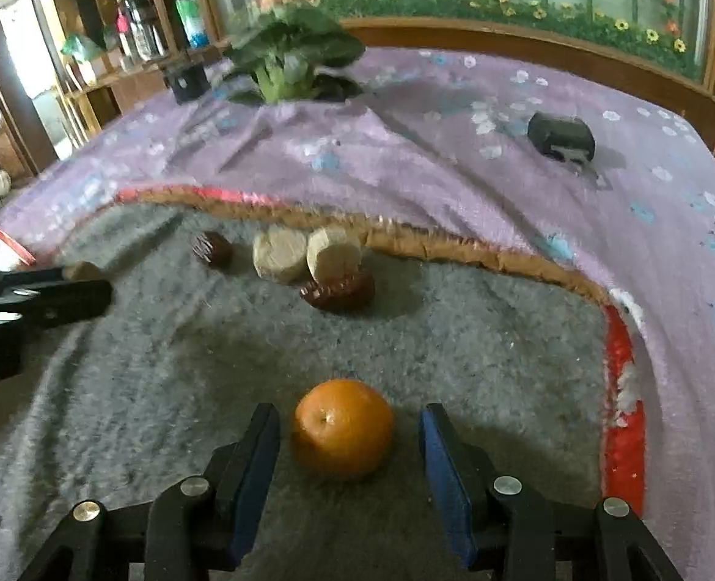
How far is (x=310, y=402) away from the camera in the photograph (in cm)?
11.5

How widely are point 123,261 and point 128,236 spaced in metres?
0.028

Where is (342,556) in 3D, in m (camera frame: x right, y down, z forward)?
(-0.004, 0.085, 0.099)

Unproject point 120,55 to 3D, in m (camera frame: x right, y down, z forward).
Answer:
(-1.235, -1.293, 1.422)

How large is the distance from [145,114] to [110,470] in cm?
56.4

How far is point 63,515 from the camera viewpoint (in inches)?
4.10

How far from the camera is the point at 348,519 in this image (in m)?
0.108

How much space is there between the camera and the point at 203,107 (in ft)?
1.438

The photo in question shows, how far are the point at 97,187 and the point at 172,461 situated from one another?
34.1 cm

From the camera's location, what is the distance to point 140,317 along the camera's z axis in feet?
0.589

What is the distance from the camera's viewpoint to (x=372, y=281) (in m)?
0.164

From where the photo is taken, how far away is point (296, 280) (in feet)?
0.599

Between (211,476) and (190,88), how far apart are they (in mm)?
569

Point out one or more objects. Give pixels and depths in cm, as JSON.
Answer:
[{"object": "orange", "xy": [343, 429], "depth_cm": 10.5}]

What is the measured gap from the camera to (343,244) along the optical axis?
166 mm

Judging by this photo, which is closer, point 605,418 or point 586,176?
point 605,418

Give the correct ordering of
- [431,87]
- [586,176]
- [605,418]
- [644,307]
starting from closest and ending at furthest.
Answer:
1. [605,418]
2. [644,307]
3. [586,176]
4. [431,87]

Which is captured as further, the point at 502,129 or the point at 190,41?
the point at 190,41
